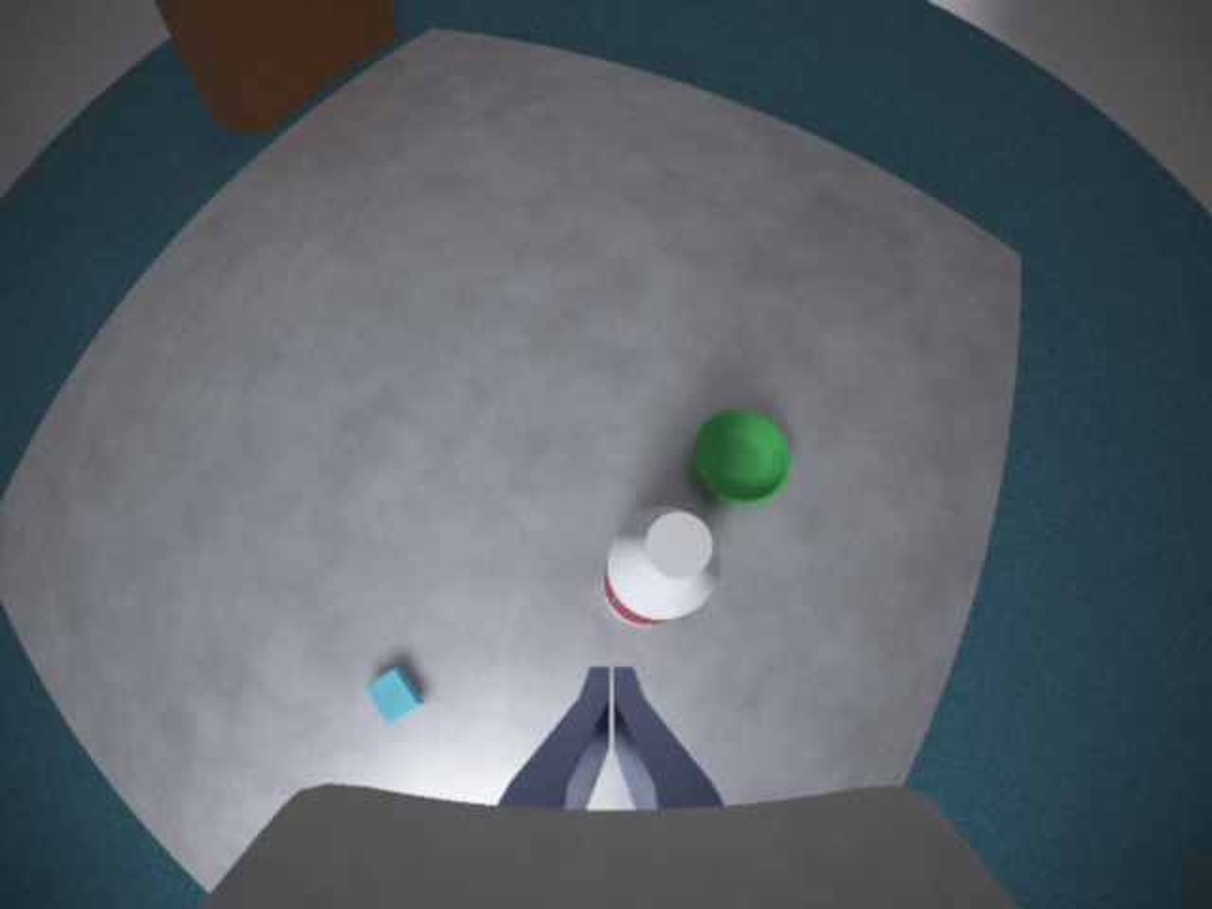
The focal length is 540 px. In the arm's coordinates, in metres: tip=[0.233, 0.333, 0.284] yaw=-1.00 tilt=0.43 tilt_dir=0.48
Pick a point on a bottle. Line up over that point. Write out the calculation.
Bottle: at (669, 557)
Going straight down, the gripper lands at: (597, 664)
Error right in the picture ~ 0.029 m
Error up in the picture ~ 0.052 m
Picture right, in the arm's axes = (cos(yaw), sin(yaw)) = (cos(-1.00), sin(-1.00)) = (0.540, -0.841)
Picture up, in the arm's axes = (-sin(yaw), cos(yaw)) = (0.841, 0.540)
Move = error right * picture right + error up * picture up = 0.029 * (0.540, -0.841) + 0.052 * (0.841, 0.540) = (0.059, 0.004) m
Target = tip + move = (0.233, 0.333) + (0.059, 0.004) = (0.292, 0.337) m
Distance to move = sqrt(0.059**2 + 0.004**2) = 0.059 m
Lined up before moving (within 0.02 m)? 0.059 >= 0.02, so no
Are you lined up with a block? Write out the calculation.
Block: at (394, 695)
Going straight down, the gripper lands at: (597, 664)
Error right in the picture ~ -0.139 m
Error up in the picture ~ -0.030 m
Picture right, in the arm's axes = (cos(yaw), sin(yaw)) = (cos(-1.00), sin(-1.00)) = (0.540, -0.841)
Picture up, in the arm's axes = (-sin(yaw), cos(yaw)) = (0.841, 0.540)
Move = error right * picture right + error up * picture up = -0.139 * (0.540, -0.841) + (-0.030) * (0.841, 0.540) = (-0.100, 0.101) m
Target = tip + move = (0.233, 0.333) + (-0.100, 0.101) = (0.133, 0.434) m
Distance to move = sqrt((-0.100)**2 + 0.101**2) = 0.142 m
Lined up (within 0.02 m)? 0.142 >= 0.02, so no
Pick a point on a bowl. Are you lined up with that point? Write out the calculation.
Bowl: at (741, 457)
Going straight down, the gripper lands at: (597, 664)
Error right in the picture ~ 0.109 m
Error up in the picture ~ 0.153 m
Picture right, in the arm's axes = (cos(yaw), sin(yaw)) = (cos(-1.00), sin(-1.00)) = (0.540, -0.841)
Picture up, in the arm's axes = (-sin(yaw), cos(yaw)) = (0.841, 0.540)
Move = error right * picture right + error up * picture up = 0.109 * (0.540, -0.841) + 0.153 * (0.841, 0.540) = (0.188, -0.009) m
Target = tip + move = (0.233, 0.333) + (0.188, -0.009) = (0.421, 0.324) m
Distance to move = sqrt(0.188**2 + (-0.009)**2) = 0.188 m
Lined up (within 0.02 m)? 0.188 >= 0.02, so no
